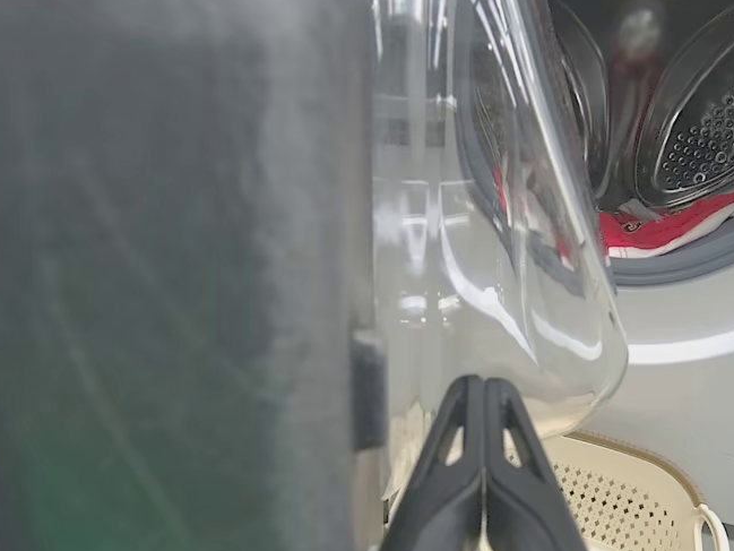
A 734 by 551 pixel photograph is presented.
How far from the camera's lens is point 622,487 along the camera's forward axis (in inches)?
19.91

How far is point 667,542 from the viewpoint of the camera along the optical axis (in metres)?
0.459

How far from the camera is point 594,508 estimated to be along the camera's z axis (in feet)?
1.740

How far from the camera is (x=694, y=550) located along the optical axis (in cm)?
40.6

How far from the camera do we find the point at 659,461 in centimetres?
47.3
